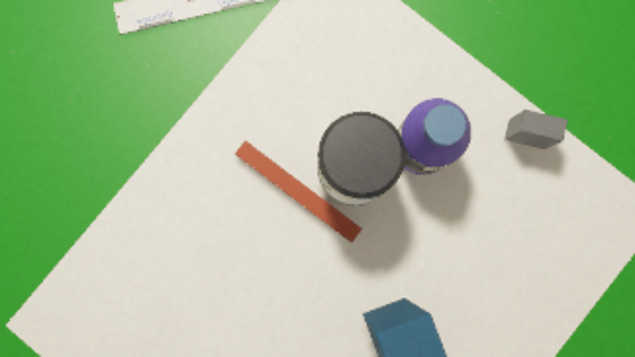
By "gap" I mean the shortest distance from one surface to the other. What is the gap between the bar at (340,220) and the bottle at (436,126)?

Approximately 67 millimeters

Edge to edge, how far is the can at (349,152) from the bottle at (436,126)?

Approximately 6 millimeters

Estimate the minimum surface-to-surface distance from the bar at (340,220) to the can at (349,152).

Approximately 5 millimeters

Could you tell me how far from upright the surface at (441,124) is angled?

Approximately 90 deg

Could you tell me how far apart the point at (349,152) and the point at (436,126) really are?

Approximately 67 millimeters

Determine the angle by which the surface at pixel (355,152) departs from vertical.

Approximately 90 deg

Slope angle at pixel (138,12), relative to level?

Approximately 0 deg

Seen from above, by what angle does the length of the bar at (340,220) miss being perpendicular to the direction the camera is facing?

Approximately 37 deg

